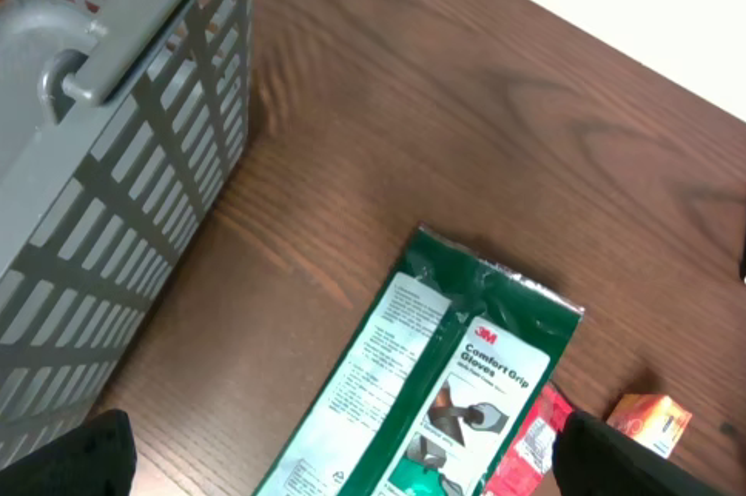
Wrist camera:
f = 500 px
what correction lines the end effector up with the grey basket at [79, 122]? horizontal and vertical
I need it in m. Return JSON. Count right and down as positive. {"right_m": -0.087, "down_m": -0.041}
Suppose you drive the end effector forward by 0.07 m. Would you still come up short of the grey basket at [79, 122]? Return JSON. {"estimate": true}
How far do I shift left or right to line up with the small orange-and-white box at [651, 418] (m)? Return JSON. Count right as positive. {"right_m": 0.222}
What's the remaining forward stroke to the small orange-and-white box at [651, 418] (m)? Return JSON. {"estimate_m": 0.198}
